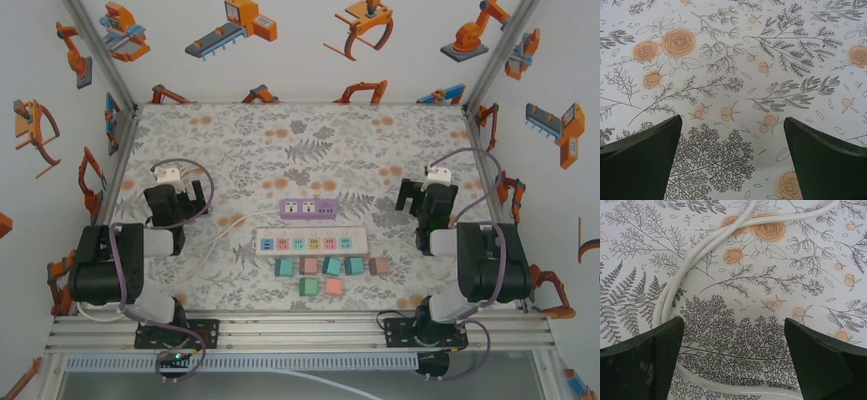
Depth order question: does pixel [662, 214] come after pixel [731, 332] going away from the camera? yes
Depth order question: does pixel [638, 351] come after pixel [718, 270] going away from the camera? no
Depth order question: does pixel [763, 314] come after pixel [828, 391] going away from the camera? yes
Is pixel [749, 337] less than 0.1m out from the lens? no
